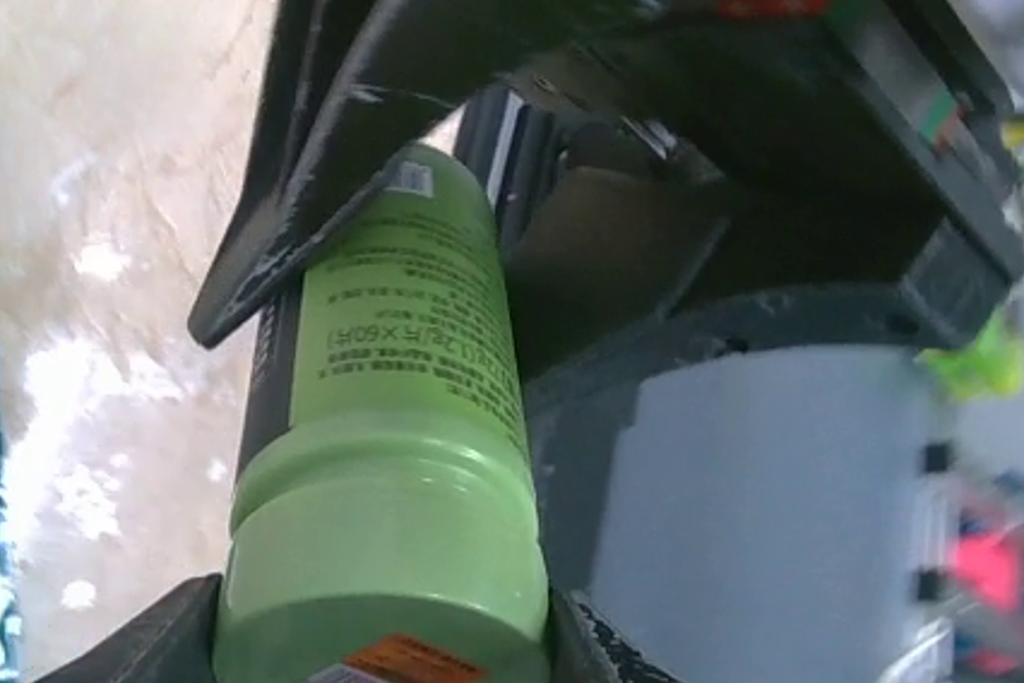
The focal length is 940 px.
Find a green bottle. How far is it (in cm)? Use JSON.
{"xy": [383, 592], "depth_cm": 11.7}
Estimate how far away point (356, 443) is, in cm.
13.3
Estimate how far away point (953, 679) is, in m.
0.81
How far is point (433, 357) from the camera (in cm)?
14.8
